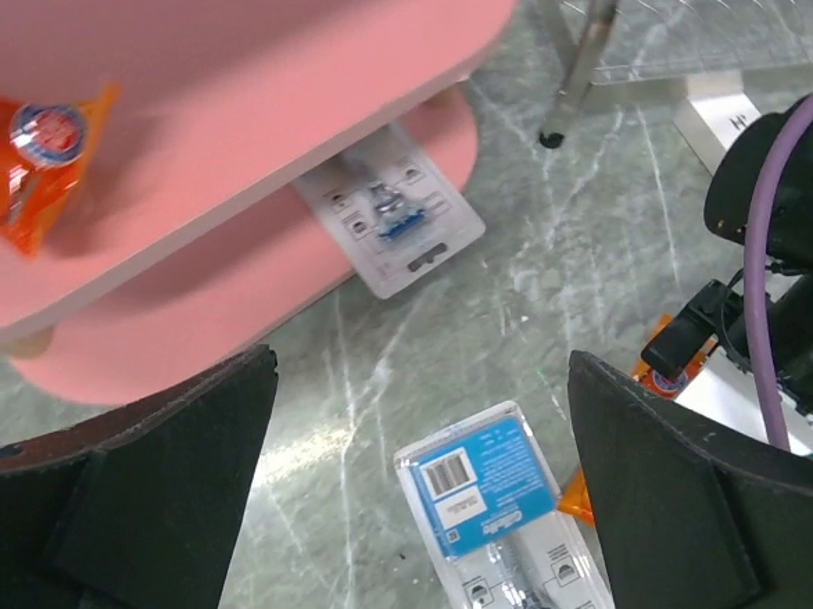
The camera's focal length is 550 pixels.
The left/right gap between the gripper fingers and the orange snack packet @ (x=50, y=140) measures 14.4 centimetres left.
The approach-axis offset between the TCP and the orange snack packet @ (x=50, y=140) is 9.2 centimetres.
